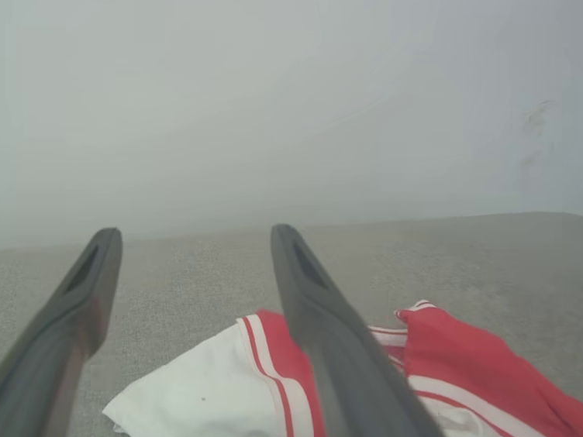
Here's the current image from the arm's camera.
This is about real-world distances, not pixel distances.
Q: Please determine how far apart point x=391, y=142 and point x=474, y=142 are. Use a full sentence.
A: Taking depth into account, point x=391, y=142 and point x=474, y=142 are 17.9 cm apart.
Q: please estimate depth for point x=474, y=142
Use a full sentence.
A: Looking through the camera, point x=474, y=142 is about 79.2 cm away.
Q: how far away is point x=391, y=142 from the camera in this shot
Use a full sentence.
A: The range from the camera to point x=391, y=142 is 72.5 cm.
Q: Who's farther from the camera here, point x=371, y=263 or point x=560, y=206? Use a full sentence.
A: Between point x=560, y=206 and point x=371, y=263, the one that lies farther from the camera is point x=560, y=206.
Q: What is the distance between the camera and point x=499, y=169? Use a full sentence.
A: In camera coordinates, point x=499, y=169 has a depth of 84.6 cm.
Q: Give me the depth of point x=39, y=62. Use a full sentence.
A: The photo places point x=39, y=62 at a depth of 46.2 cm.
